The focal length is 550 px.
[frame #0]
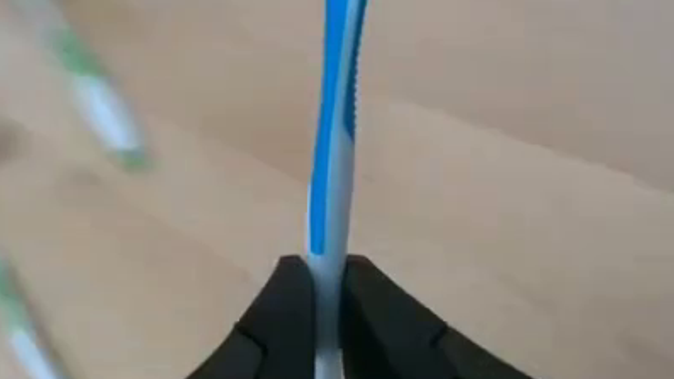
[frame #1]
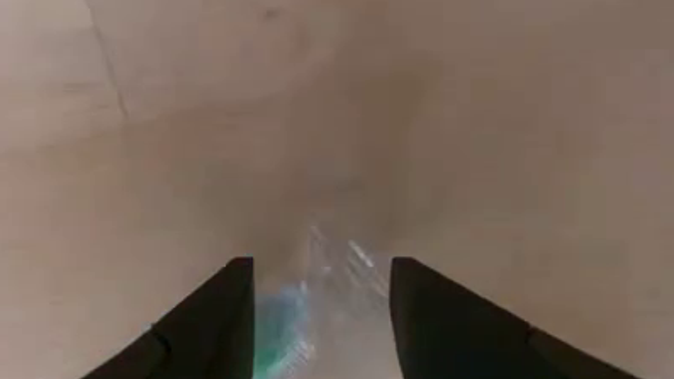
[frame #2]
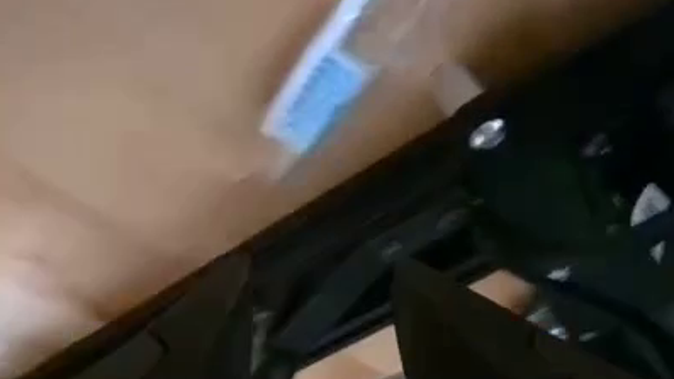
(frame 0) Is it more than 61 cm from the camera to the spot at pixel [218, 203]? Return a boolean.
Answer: False
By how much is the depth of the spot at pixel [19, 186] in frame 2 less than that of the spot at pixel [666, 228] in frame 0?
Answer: 2.8 cm
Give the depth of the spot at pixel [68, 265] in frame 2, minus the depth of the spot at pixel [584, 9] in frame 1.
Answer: 7.7 cm
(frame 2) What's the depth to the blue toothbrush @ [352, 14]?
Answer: Around 14.2 cm
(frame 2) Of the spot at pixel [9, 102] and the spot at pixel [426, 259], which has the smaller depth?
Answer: The spot at pixel [9, 102]
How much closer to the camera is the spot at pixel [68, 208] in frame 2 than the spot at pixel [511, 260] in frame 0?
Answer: 3.3 cm
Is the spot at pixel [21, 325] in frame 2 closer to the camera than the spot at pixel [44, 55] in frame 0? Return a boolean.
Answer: True
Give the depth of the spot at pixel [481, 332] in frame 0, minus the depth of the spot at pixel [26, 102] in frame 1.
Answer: 9.3 cm
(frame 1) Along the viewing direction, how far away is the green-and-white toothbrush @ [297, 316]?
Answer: Around 12.5 cm
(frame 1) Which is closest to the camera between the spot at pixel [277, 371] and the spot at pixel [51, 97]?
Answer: The spot at pixel [51, 97]
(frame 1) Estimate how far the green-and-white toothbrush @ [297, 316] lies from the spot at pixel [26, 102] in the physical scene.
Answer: Around 7.3 cm
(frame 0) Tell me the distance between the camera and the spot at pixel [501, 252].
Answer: Around 19.7 cm
